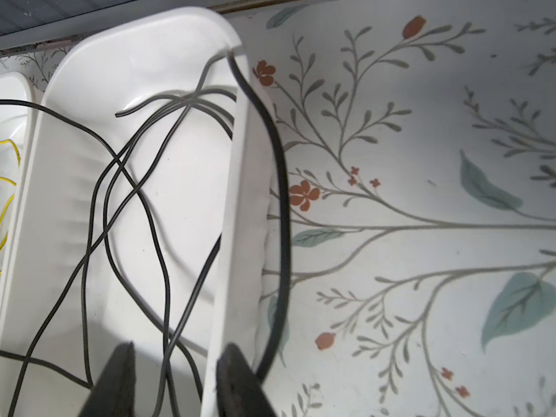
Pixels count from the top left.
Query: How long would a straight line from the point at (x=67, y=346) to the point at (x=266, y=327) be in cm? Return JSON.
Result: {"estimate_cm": 15.0}
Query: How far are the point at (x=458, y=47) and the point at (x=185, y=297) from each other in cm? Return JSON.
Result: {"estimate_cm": 18.9}
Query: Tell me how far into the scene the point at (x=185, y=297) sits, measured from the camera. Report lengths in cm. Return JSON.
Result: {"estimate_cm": 21.7}
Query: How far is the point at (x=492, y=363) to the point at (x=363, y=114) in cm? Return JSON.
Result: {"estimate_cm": 10.9}
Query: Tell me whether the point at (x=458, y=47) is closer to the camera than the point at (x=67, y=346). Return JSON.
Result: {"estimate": true}
